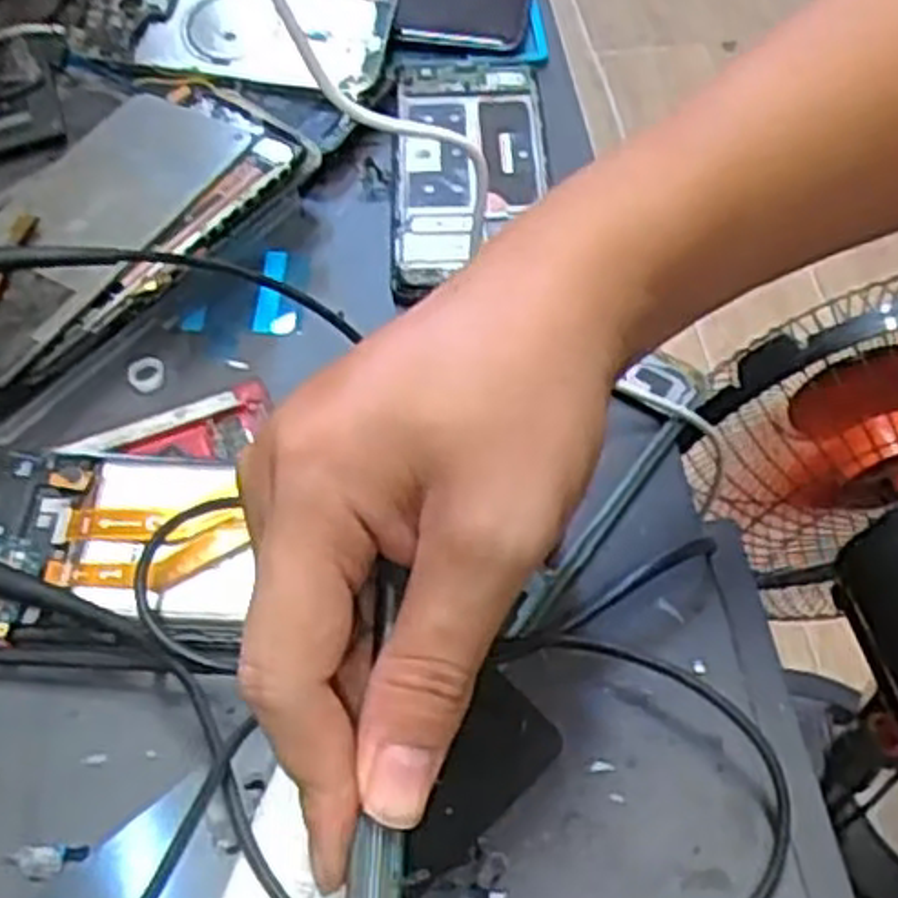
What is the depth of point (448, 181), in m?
0.525
